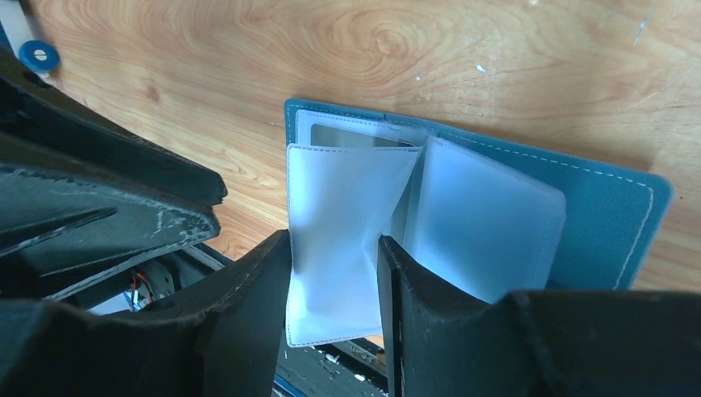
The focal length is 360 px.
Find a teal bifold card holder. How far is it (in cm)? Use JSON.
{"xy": [514, 215], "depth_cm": 11.0}
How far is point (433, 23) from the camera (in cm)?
13.4
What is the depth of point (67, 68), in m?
0.34
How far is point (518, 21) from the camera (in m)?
0.12
